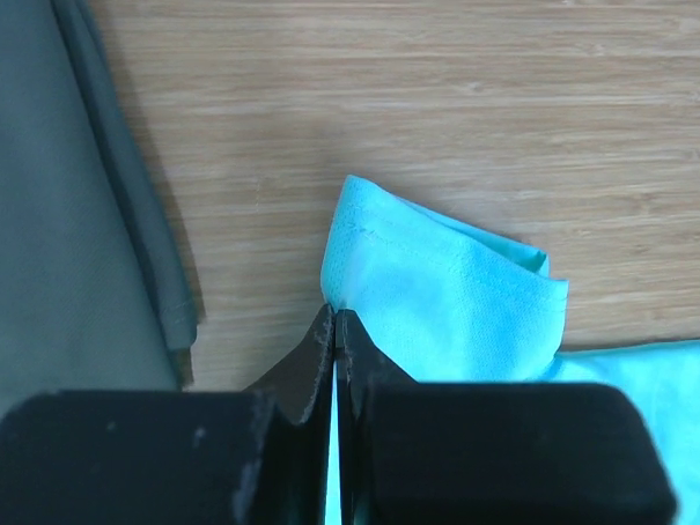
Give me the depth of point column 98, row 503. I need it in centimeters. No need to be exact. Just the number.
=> 3
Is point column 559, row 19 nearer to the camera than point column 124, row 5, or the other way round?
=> point column 124, row 5
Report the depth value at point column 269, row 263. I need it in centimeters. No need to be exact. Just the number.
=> 22
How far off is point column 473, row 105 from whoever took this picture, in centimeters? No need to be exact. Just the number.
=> 21
